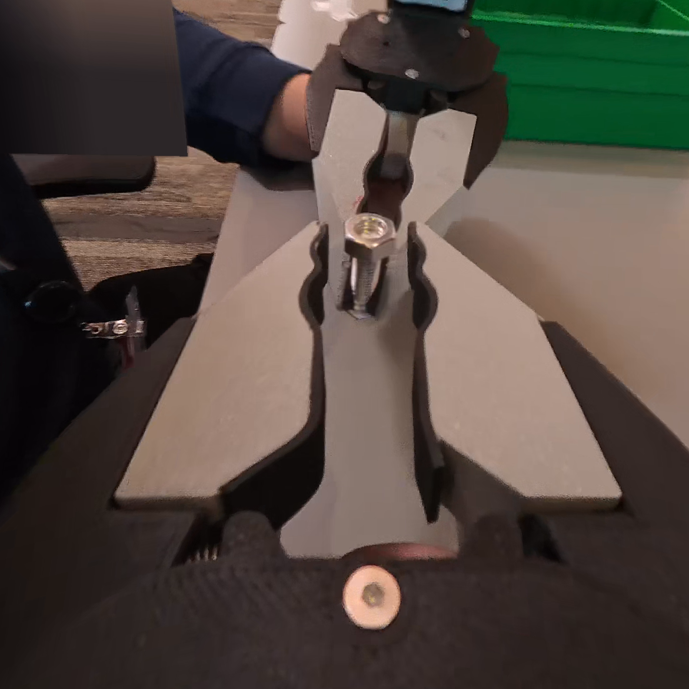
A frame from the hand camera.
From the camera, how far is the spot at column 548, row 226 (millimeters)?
325 mm
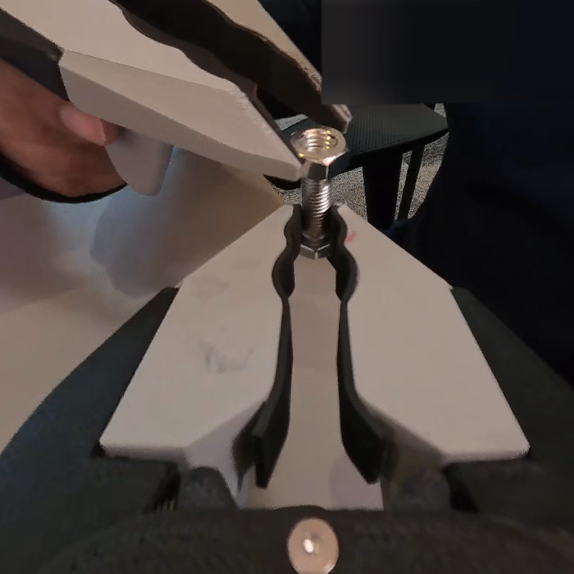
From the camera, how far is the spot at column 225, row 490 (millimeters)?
62 mm
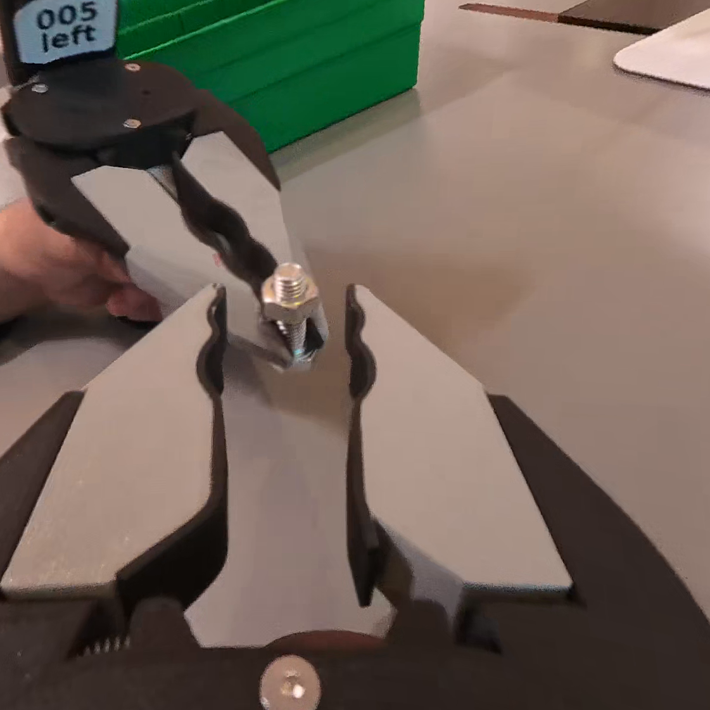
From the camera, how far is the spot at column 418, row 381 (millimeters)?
100 mm
